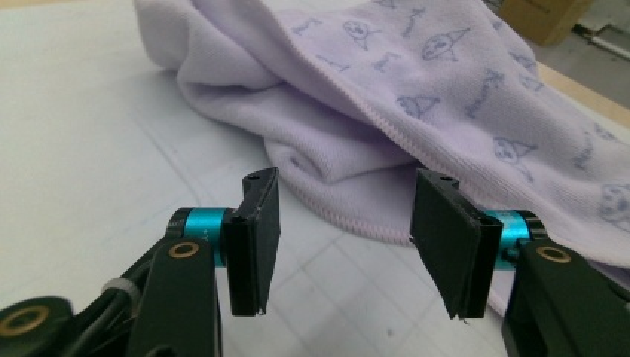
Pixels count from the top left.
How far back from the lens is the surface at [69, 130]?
About 15.9 cm
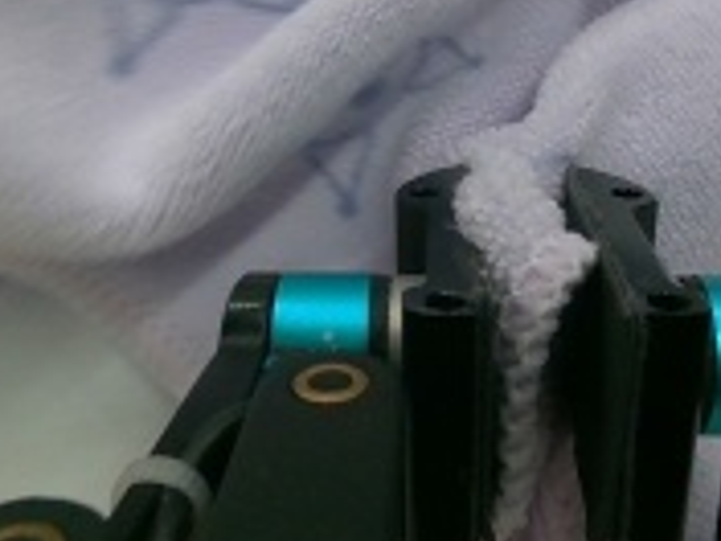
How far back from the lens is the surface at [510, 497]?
About 8.5 cm
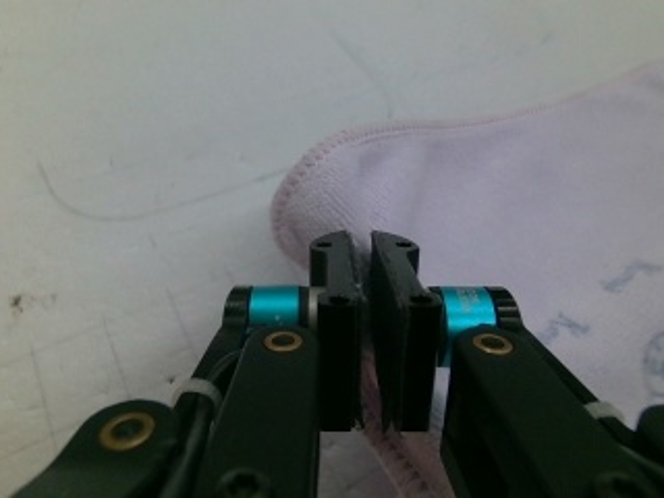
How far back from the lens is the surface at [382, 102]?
About 20.3 cm
